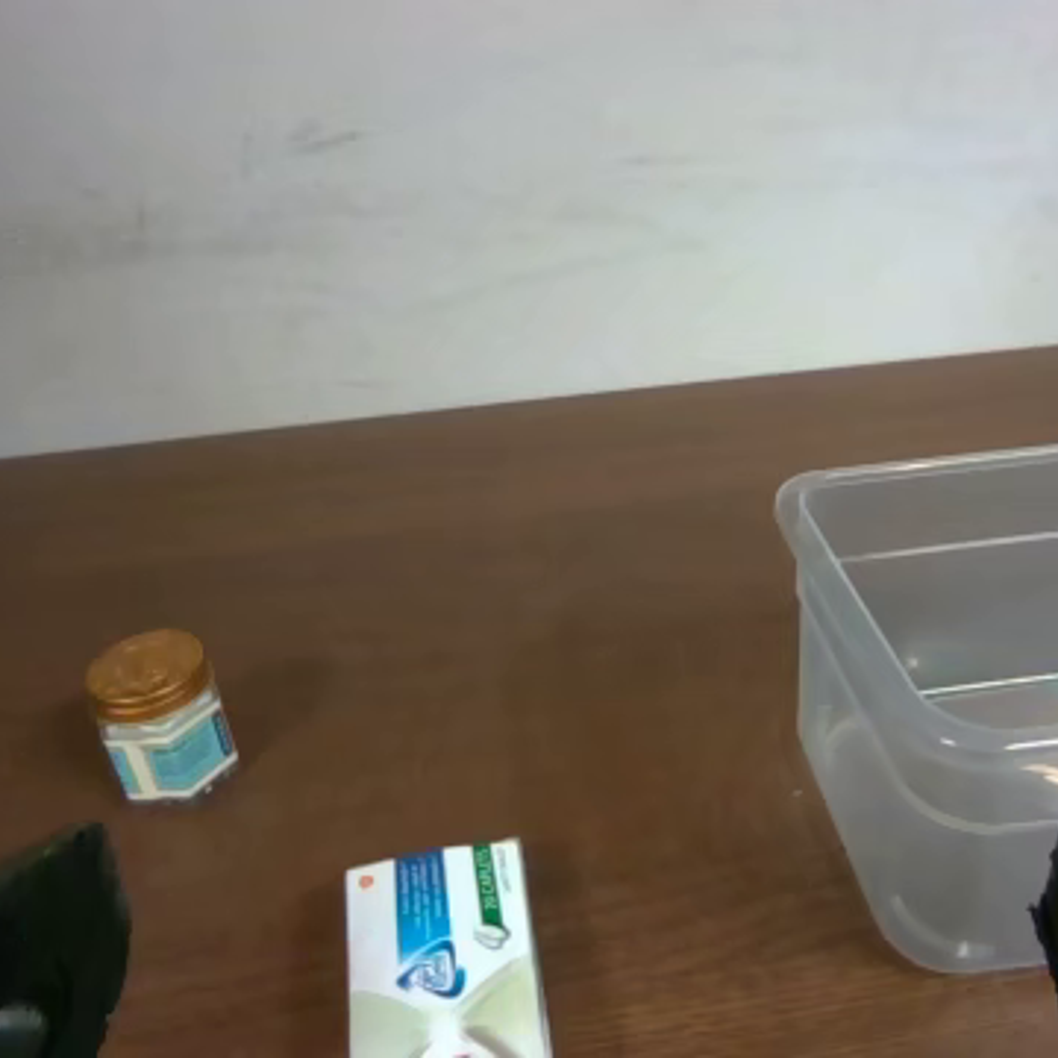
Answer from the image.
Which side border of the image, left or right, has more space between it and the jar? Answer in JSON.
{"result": "right"}
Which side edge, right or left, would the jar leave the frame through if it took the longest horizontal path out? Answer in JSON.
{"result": "right"}
